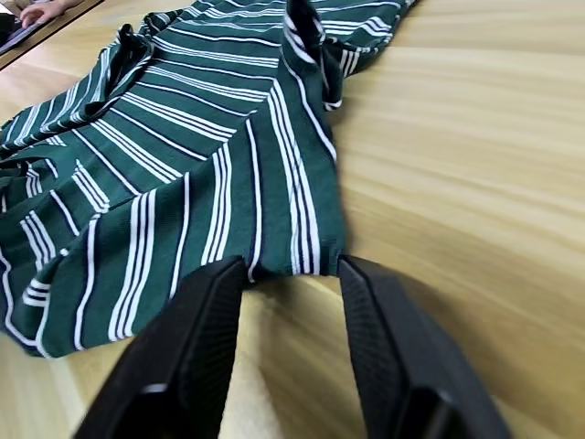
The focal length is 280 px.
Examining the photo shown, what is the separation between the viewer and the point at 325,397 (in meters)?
0.091

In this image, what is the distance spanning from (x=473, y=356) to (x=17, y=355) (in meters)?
0.211

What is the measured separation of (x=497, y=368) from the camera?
8.3cm

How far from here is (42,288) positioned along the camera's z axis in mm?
136

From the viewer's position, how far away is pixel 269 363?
0.103m

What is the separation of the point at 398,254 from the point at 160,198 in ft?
0.397

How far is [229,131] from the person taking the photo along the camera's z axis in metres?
0.176

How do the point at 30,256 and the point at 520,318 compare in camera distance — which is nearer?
the point at 520,318

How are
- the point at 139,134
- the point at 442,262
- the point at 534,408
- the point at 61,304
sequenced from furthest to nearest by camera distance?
the point at 139,134, the point at 61,304, the point at 442,262, the point at 534,408

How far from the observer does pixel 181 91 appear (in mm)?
229

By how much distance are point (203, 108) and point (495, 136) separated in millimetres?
180

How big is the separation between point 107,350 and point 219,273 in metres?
0.085

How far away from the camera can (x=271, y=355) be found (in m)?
0.104

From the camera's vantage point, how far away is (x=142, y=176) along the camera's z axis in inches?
7.10

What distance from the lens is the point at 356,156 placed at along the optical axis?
0.139 m

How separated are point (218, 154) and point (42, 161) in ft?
0.594

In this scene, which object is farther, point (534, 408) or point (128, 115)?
point (128, 115)

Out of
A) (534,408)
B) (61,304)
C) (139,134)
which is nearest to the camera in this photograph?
(534,408)

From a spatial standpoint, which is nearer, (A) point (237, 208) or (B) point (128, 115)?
(A) point (237, 208)

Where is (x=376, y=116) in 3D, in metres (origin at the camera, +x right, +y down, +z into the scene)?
(0.045, -0.064, 0.149)

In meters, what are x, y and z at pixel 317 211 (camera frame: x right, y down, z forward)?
(0.011, -0.010, 0.119)

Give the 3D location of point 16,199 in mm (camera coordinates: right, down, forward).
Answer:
(-210, -28, 209)

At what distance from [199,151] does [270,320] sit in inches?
4.70
